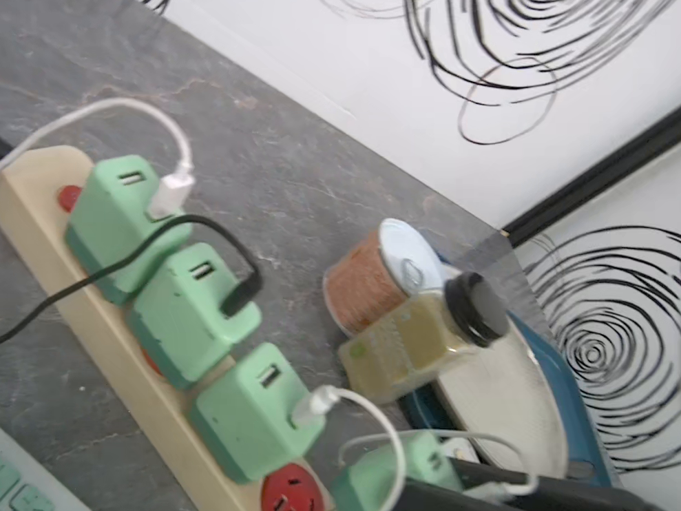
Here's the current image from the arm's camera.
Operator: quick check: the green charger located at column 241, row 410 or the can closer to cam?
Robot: green charger
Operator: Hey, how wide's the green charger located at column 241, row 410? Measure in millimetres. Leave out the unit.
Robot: 48
